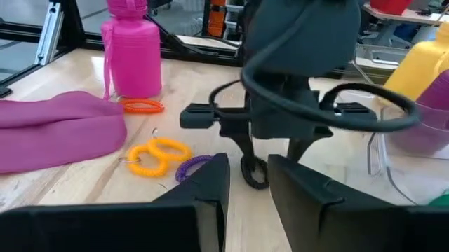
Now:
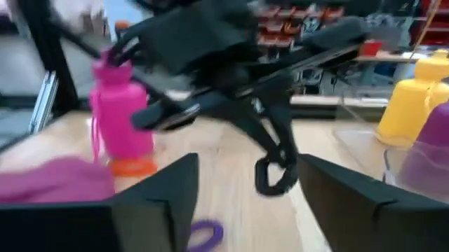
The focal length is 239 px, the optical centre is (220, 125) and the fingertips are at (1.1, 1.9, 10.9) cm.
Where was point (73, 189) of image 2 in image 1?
[86, 121]
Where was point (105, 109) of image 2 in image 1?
[118, 46]
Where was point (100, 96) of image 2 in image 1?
[114, 31]
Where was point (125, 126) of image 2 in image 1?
[136, 65]
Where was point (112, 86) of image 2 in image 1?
[126, 21]
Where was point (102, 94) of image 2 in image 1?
[115, 28]
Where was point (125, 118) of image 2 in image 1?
[137, 57]
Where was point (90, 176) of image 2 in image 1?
[102, 111]
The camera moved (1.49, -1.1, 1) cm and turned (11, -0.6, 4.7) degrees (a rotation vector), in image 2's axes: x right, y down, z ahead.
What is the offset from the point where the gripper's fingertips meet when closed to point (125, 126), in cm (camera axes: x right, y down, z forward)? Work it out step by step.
Same point in image 1: (136, 65)
Lens distortion: small, but the shift is too small to rely on once the turn is undone
Depth ≈ 33.5 cm
Right of the camera = (x - centre x) · depth / focal length = (125 - 220) · 33.5 / 239 = -13.3 cm
Down from the camera = (y - centre y) · depth / focal length = (126 - 125) · 33.5 / 239 = 0.1 cm
From the fingertips = (right, down, depth) - fingertips = (-13.3, 0.1, 33.5) - (1.1, 1.9, 10.9) = (-14.4, -1.8, 22.6) cm
Is that point where the fingertips would close? no
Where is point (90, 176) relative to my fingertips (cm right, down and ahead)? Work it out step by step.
Same point in image 1: (102, 111)
Lens distortion: small
With the camera's turn undone = (102, 111) rotated by (-11, 0.6, -4.7) degrees = (105, 167)
Parallax in x = 105 - 90 = 15 px
Pixels from centre = 105 - 220 = -115 px
Depth = (focal length · move right - pixels from centre · move ahead) / parallax = (239 · 1.49 - (-115) · 1) / 15 = (356.11 - (-115)) / 15 = 471.11 / 15 = 31.4 cm
Right of the camera ≈ -17.3 cm
Down from the camera ≈ 6.9 cm
From the fingertips = (right, down, depth) - fingertips = (-17.3, 6.9, 31.4) - (1.1, 1.9, 10.9) = (-18.4, 5.0, 20.5) cm
Is that point where the fingertips would close? no
